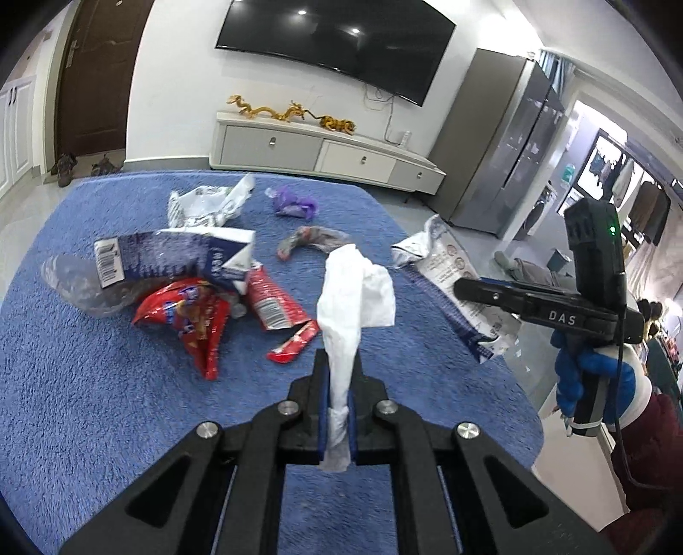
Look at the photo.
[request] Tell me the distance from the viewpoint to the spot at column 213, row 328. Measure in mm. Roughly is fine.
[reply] 178 mm
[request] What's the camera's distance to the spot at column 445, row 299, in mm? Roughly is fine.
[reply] 204 mm
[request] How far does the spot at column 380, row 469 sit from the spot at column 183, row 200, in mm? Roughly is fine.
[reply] 337 mm
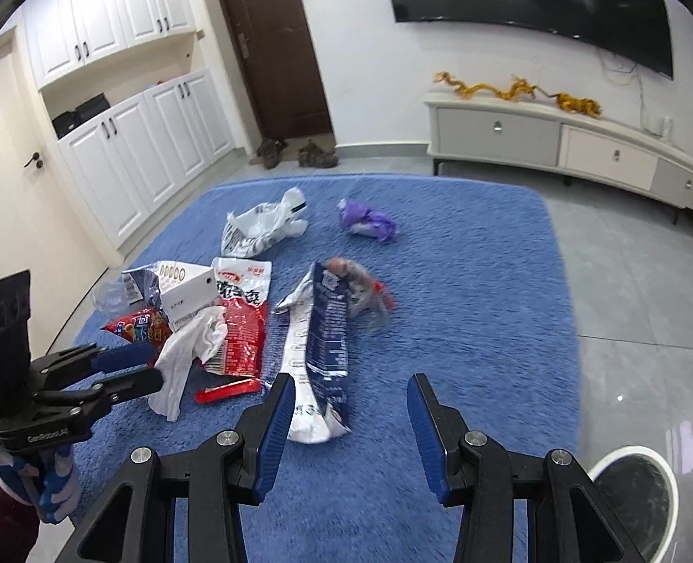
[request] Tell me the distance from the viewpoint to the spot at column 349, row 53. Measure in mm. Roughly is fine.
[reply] 1296 mm
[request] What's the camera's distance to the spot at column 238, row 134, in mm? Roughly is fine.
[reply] 2342 mm
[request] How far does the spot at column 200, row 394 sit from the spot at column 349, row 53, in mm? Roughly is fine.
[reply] 1736 mm
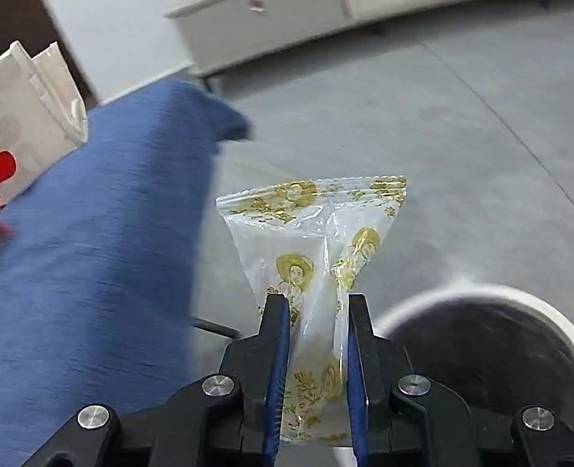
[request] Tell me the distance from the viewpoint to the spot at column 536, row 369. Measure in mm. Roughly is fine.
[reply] 352 mm
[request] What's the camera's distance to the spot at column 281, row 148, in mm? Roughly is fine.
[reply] 1156 mm
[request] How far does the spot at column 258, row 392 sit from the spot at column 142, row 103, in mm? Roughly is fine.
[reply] 463 mm
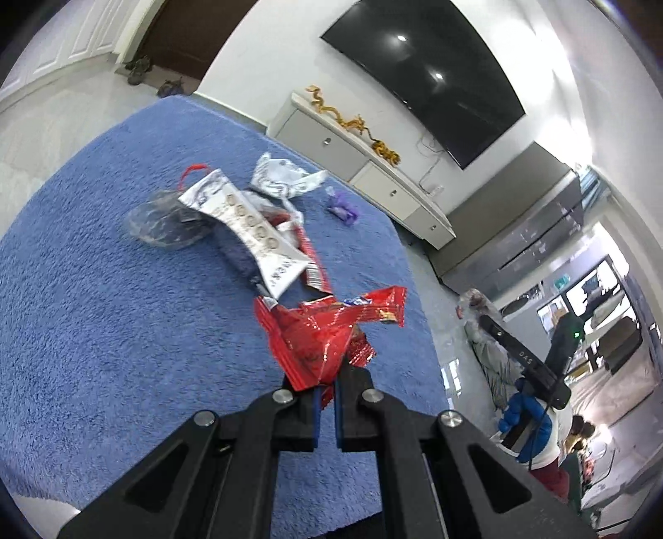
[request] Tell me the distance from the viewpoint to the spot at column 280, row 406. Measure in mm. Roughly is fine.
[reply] 78 mm
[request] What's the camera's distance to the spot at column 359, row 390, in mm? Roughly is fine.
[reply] 89 mm
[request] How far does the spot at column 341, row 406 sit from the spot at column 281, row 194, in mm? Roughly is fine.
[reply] 324 mm
